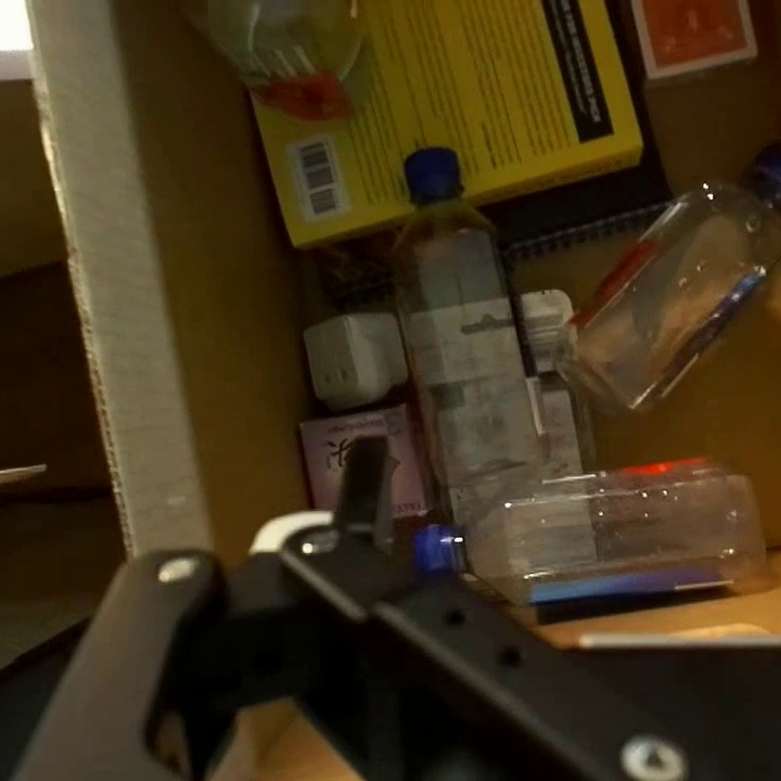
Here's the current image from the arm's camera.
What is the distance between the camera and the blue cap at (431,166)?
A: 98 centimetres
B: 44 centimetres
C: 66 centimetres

B

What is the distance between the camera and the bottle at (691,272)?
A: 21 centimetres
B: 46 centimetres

B

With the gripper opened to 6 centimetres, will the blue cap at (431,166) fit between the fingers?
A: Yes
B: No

A

